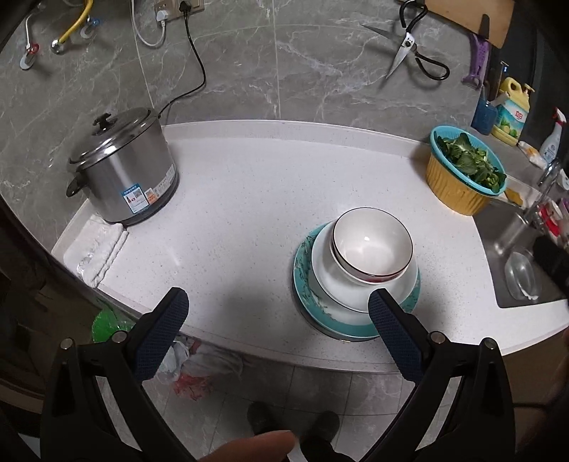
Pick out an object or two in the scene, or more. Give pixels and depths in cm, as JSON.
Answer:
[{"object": "white plate", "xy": [334, 284], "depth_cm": 27.9}, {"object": "folded white cloth", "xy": [100, 249], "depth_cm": 37.2}, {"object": "white counter", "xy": [231, 199], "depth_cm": 48.2}, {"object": "teal-rimmed plate", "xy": [306, 302], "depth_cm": 29.1}]

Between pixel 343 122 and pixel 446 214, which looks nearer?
pixel 446 214

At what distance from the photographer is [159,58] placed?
0.463 meters

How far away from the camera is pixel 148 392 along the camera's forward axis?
803 millimetres

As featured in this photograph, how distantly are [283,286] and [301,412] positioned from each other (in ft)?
3.010

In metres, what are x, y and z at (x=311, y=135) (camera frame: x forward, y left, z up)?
(0.610, -0.097, 0.278)

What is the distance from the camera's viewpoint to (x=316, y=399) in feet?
2.721

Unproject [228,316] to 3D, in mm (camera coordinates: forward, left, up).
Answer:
(319, 80, -136)

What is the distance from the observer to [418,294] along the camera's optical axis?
0.890 feet

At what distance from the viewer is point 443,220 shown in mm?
419

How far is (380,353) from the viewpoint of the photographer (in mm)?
266

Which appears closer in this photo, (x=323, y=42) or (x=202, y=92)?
(x=323, y=42)

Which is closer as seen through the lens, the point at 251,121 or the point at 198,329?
the point at 198,329

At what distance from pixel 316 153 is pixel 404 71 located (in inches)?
13.99

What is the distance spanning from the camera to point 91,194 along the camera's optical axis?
0.346m

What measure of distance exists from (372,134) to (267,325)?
567mm

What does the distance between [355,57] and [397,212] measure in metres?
0.404

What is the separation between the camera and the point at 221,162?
58.0 cm
